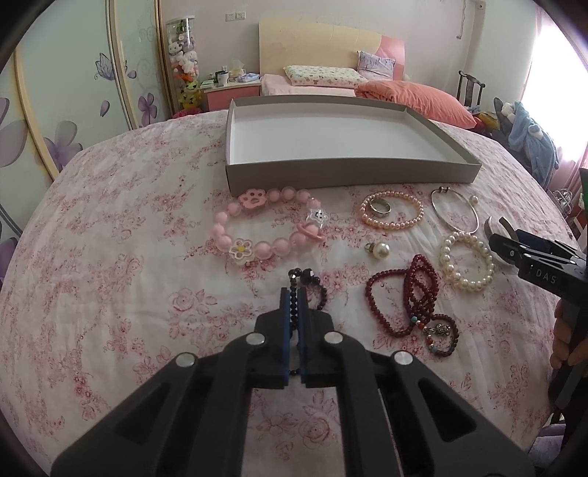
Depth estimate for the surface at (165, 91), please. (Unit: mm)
around 1469 mm
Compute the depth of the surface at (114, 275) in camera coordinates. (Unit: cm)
around 13.9 cm
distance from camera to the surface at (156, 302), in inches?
around 5.1 in
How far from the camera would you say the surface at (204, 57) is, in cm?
around 139.2 cm
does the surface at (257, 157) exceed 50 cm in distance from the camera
no
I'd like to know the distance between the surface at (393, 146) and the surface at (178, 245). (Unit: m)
around 0.291 m
